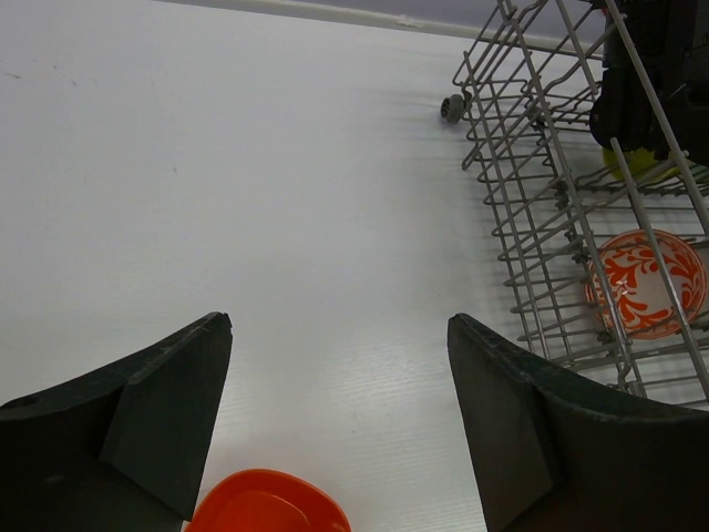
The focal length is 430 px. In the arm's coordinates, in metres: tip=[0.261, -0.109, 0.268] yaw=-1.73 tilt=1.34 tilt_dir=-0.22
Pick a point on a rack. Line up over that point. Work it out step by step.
Rack: pixel (569, 182)
Spot straight below the gripper: (276, 415)
Error right in the picture ≈ 0.217 m
Error up in the picture ≈ 0.173 m
Picture right, in the arm's axes = (cos(yaw), sin(yaw)) = (cos(-1.73), sin(-1.73)) = (-0.159, -0.987)
Picture up, in the arm's axes = (-sin(yaw), cos(yaw)) = (0.987, -0.159)
Move = error right × picture right + error up × picture up = 0.217 × (-0.159, -0.987) + 0.173 × (0.987, -0.159) = (0.136, -0.242) m
New position = tip + move = (0.261, -0.109) + (0.136, -0.242) = (0.397, -0.351) m
Length of the move = √(0.136² + (-0.242)²) = 0.278 m
Lined up before the move (within 0.02 m)? 0.278 ≥ 0.02, so no
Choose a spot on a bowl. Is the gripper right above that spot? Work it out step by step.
Bowl: pixel (628, 261)
Spot straight below the gripper: (276, 415)
Error right in the picture ≈ 0.360 m
Error up in the picture ≈ 0.159 m
Picture right, in the arm's axes = (cos(yaw), sin(yaw)) = (cos(-1.73), sin(-1.73)) = (-0.159, -0.987)
Picture up, in the arm's axes = (-sin(yaw), cos(yaw)) = (0.987, -0.159)
Move = error right × picture right + error up × picture up = 0.360 × (-0.159, -0.987) + 0.159 × (0.987, -0.159) = (0.100, -0.381) m
New position = tip + move = (0.261, -0.109) + (0.100, -0.381) = (0.361, -0.490) m
Length of the move = √(0.100² + (-0.381)²) = 0.394 m
Lined up (within 0.02 m)? 0.394 ≥ 0.02, so no
